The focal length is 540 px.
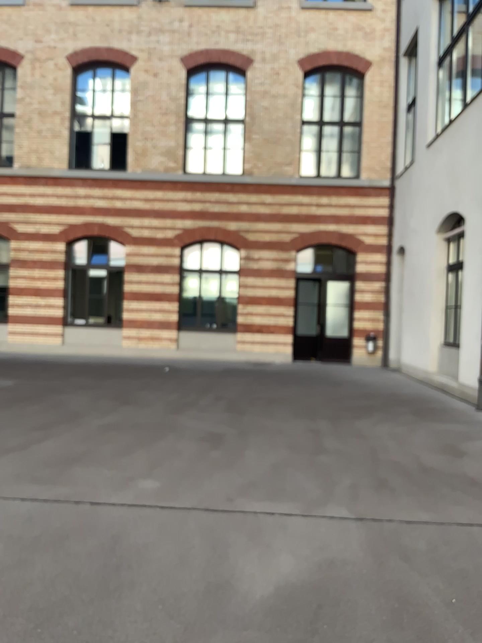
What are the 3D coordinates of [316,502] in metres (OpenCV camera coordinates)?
(0.53, 1.29, 3.86)

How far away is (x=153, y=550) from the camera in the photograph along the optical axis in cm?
299

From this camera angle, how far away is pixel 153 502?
369 cm

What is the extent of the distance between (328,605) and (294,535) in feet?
2.48

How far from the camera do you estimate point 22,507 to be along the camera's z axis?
3.50 m

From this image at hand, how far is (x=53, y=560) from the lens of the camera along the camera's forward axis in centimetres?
284

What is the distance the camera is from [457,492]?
4.19m

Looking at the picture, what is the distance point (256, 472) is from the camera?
4.47 metres

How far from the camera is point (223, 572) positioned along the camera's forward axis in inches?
110

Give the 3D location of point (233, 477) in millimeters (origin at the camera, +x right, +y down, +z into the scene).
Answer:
(-68, 1253, 4328)

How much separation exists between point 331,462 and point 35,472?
246cm

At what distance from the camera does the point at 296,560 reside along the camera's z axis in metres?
2.96

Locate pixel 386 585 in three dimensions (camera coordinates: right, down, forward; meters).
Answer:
(0.72, 1.33, 2.73)

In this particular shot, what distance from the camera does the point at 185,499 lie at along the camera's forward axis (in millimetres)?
3781
